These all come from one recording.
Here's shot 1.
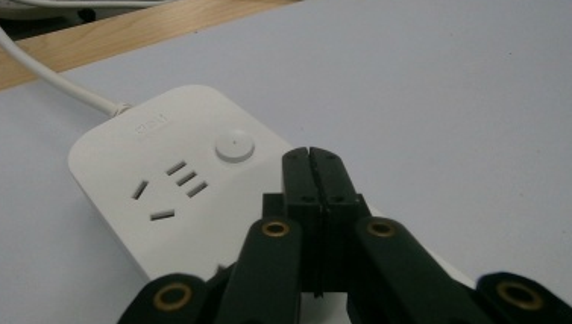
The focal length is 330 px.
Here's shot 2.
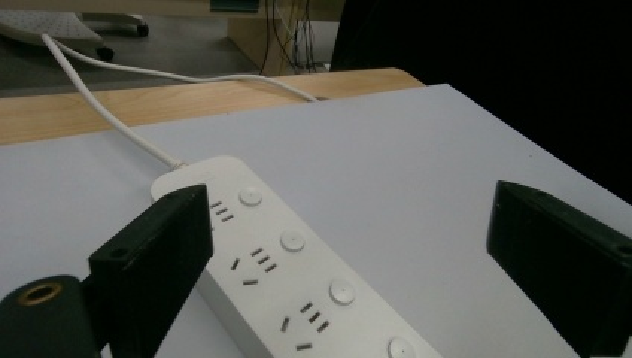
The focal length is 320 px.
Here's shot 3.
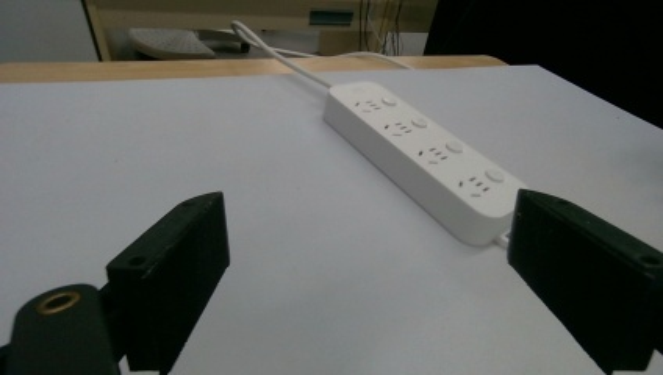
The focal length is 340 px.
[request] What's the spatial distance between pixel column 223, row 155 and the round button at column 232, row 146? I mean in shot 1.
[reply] 5mm
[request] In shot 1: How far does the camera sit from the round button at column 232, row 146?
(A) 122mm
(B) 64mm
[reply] A
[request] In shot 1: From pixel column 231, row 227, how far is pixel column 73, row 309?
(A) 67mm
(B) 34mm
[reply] A
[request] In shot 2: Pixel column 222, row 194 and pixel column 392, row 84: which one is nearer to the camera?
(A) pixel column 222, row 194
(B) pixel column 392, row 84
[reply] A
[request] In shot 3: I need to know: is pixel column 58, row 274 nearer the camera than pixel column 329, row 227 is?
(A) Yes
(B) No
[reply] A
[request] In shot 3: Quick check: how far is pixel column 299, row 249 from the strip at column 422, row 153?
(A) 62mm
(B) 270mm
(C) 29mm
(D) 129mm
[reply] D
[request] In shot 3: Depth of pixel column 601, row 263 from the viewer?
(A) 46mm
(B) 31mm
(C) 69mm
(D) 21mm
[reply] C
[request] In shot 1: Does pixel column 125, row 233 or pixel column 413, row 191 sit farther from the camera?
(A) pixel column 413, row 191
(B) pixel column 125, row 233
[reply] A
